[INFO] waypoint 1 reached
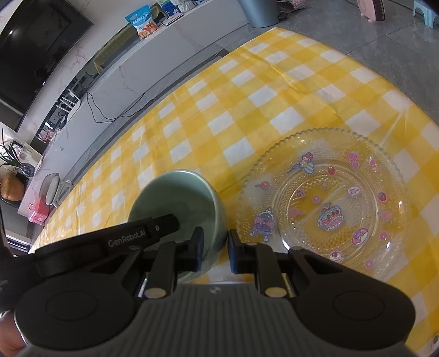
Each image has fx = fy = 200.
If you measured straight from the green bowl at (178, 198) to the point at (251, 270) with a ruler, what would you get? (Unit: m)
0.093 m.
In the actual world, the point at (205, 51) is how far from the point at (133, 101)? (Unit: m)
0.612 m.
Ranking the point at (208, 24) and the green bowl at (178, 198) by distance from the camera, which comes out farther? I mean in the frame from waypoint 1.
The point at (208, 24).
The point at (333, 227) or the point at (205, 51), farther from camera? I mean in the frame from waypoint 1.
The point at (205, 51).
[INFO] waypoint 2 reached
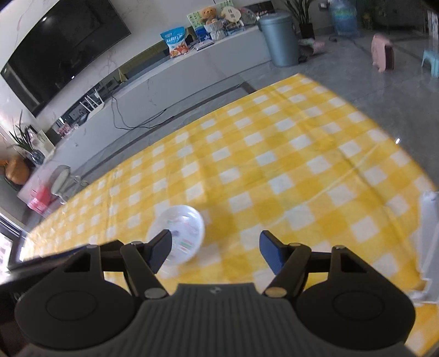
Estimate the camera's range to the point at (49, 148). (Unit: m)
1.511 m.
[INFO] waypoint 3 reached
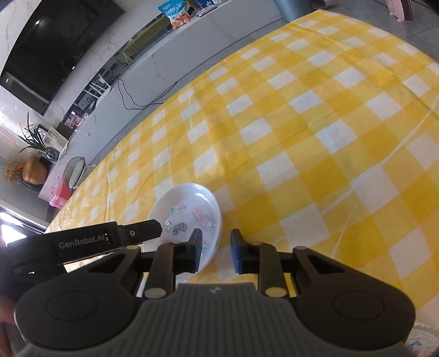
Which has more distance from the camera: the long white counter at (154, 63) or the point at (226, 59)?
The long white counter at (154, 63).
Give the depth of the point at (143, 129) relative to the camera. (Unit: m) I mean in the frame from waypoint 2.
1.412 m.
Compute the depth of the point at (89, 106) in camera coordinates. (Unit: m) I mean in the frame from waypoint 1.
1.185 m.
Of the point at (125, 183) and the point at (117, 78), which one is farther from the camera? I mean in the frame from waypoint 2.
The point at (117, 78).
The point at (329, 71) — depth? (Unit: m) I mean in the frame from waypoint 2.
1.007 m.
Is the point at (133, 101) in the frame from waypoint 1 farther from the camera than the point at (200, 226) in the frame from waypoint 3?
Yes.
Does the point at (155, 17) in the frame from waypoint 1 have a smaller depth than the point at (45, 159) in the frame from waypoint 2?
Yes.
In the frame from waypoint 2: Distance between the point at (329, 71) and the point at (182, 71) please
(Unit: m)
0.992 m.
